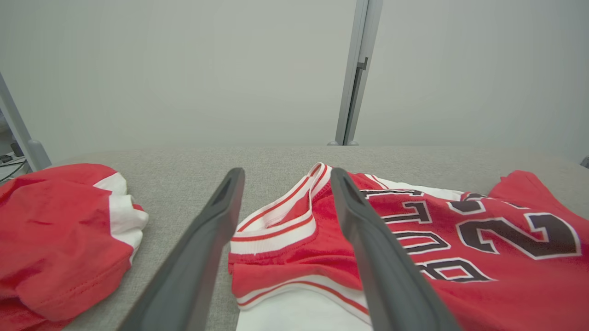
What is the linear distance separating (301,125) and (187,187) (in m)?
0.473

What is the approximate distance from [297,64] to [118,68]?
487mm

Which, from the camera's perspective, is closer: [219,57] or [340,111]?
[219,57]

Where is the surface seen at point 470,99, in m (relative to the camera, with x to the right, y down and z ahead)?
(0.578, -0.195, 0.714)

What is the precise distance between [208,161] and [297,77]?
0.392 meters

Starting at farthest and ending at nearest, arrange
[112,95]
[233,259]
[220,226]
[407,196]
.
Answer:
[112,95]
[407,196]
[233,259]
[220,226]

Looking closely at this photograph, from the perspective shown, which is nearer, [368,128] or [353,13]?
[353,13]

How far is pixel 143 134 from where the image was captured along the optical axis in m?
0.694

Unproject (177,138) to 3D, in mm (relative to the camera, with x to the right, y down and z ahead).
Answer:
(-363, -67, 708)

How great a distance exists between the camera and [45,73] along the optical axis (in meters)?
0.582

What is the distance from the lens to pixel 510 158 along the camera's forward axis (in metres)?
0.437

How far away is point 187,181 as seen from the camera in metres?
0.311

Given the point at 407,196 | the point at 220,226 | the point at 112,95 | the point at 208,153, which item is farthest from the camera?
the point at 112,95

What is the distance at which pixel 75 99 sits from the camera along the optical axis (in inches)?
24.60

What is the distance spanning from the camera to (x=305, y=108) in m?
0.692

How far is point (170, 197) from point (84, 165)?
0.114 metres

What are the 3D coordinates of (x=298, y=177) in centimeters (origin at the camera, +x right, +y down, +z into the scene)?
(0.8, 2.7, 32.8)

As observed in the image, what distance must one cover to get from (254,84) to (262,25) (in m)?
0.153

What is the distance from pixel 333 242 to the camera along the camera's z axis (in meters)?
0.192

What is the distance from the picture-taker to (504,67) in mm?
667

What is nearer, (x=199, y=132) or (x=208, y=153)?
(x=208, y=153)

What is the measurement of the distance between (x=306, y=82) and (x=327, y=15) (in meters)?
0.176

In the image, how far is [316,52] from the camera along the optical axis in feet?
2.015
